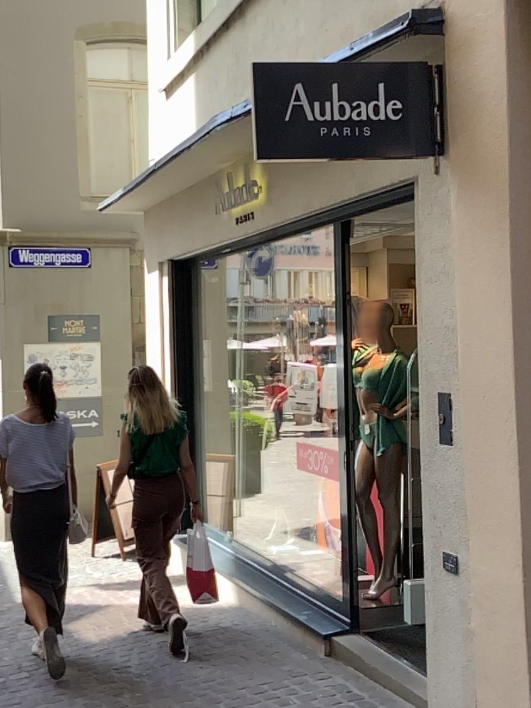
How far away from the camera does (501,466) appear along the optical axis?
3673mm

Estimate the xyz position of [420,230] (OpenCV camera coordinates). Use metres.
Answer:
(0.61, -0.48, 3.93)

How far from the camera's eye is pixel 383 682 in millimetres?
4631

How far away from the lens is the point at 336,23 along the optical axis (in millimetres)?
4326

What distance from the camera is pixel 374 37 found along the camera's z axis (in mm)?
3894

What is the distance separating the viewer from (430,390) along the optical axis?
13.1 ft

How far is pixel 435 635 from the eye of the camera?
4.09 metres

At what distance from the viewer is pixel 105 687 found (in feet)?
16.0

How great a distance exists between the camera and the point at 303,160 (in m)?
3.90

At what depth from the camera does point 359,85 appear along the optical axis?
385cm
